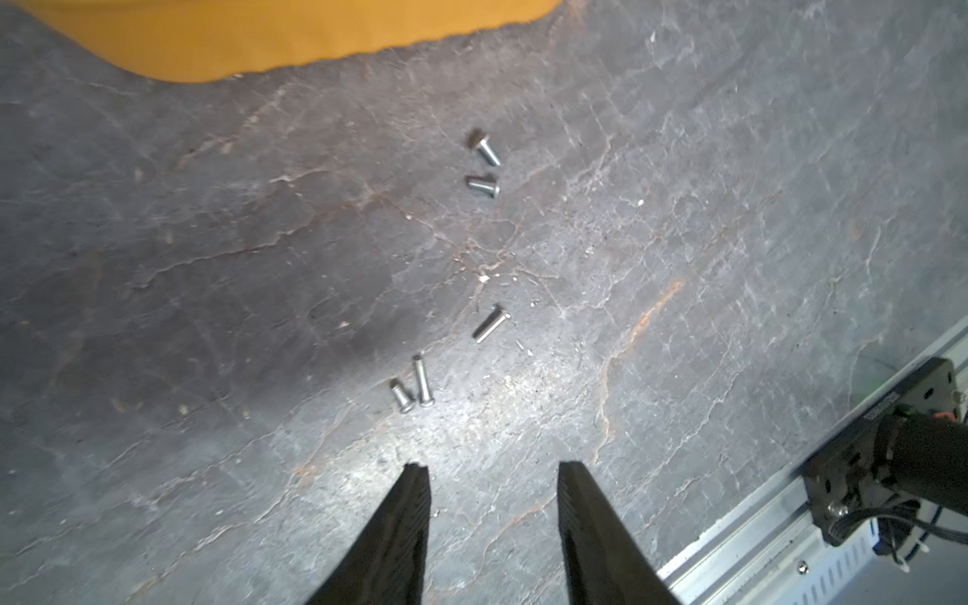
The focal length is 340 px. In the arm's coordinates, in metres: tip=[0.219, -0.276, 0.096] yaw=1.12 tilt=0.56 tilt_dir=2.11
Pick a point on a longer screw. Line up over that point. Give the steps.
Longer screw: at (418, 360)
Where the gripper would land: (436, 398)
Gap right in the picture ≈ -0.009 m
Gap up in the picture ≈ 0.019 m
Picture right, in the arm's axes = (cos(yaw), sin(yaw)) = (cos(1.12), sin(1.12)) = (0.436, 0.900)
Picture up, in the arm's axes = (-sin(yaw), cos(yaw)) = (-0.900, 0.436)
Move = gap right · picture right + gap up · picture up = -0.009 · (0.436, 0.900) + 0.019 · (-0.900, 0.436) = (-0.021, 0.000) m
New position = tip + move = (0.219, -0.276) + (-0.021, 0.000) = (0.198, -0.276) m
Distance to move = √((-0.021)² + 0.000²) = 0.021 m
Already lined up (within 0.02 m)? 0.021 ≥ 0.02, so no
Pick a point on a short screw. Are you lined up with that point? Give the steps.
Short screw: at (479, 143)
Where the gripper would land: (436, 398)
Gap right in the picture ≈ 0.021 m
Gap up in the picture ≈ 0.121 m
Picture right, in the arm's axes = (cos(yaw), sin(yaw)) = (cos(1.12), sin(1.12)) = (0.436, 0.900)
Picture up, in the arm's axes = (-sin(yaw), cos(yaw)) = (-0.900, 0.436)
Move = gap right · picture right + gap up · picture up = 0.021 · (0.436, 0.900) + 0.121 · (-0.900, 0.436) = (-0.100, 0.072) m
New position = tip + move = (0.219, -0.276) + (-0.100, 0.072) = (0.119, -0.204) m
Distance to move = √((-0.100)² + 0.072²) = 0.123 m
Lined up (within 0.02 m)? 0.123 ≥ 0.02, so no
